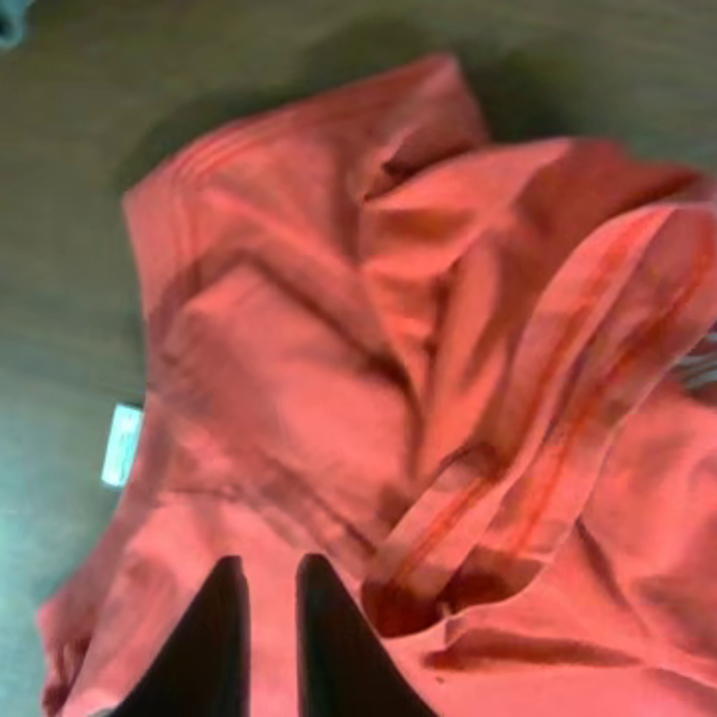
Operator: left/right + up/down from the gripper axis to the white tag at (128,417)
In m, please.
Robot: left 0.060, down 0.063
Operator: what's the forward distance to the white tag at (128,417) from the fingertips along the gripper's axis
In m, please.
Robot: 0.152
